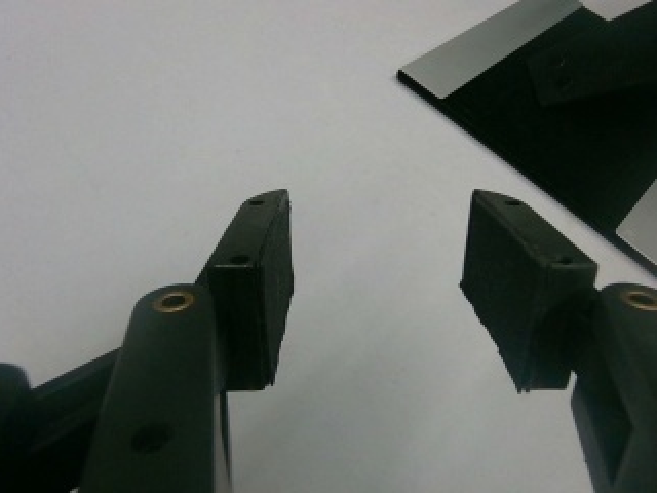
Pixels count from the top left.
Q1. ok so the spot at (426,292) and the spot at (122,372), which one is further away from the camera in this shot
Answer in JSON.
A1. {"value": "spot at (426,292)"}

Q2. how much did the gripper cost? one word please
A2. unknown

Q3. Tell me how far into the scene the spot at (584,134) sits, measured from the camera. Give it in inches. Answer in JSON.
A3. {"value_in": 8.8}

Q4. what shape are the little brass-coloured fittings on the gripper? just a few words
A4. small round rings

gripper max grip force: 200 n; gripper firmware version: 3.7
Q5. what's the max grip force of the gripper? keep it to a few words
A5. 200 n

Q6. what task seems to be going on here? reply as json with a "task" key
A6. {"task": "unclear, the gripper is open and holding nothing"}

